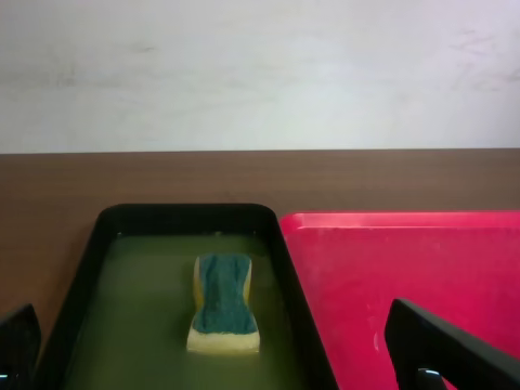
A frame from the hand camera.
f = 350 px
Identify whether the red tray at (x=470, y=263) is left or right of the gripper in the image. Right.
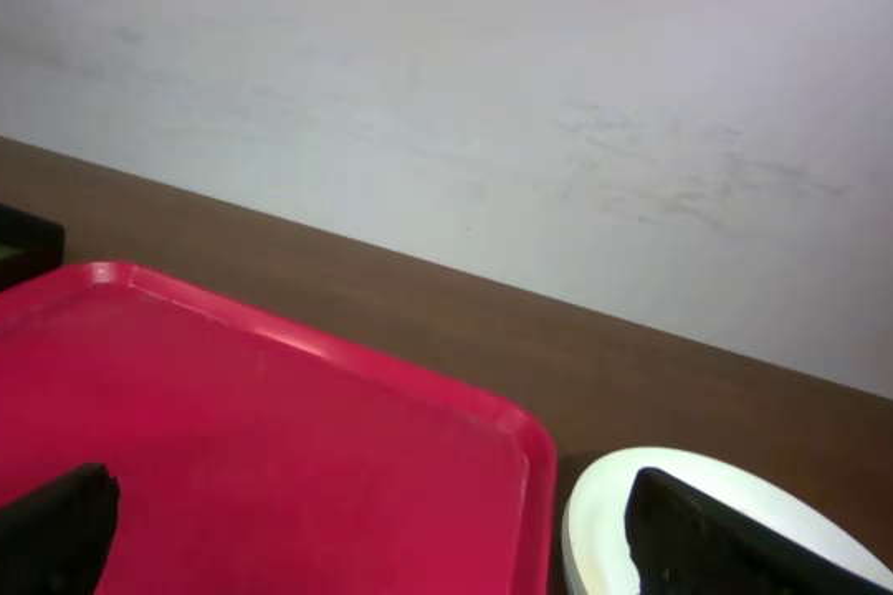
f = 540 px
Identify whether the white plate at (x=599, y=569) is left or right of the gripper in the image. Right.
